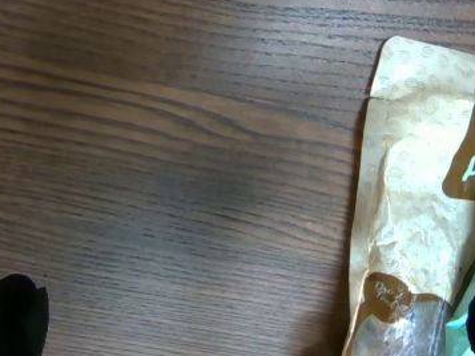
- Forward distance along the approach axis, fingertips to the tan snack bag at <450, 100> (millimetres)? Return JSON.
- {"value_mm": 107}
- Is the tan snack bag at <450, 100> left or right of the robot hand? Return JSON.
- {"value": "right"}
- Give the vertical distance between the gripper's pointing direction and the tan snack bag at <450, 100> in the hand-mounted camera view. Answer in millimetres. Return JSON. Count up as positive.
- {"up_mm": 8}
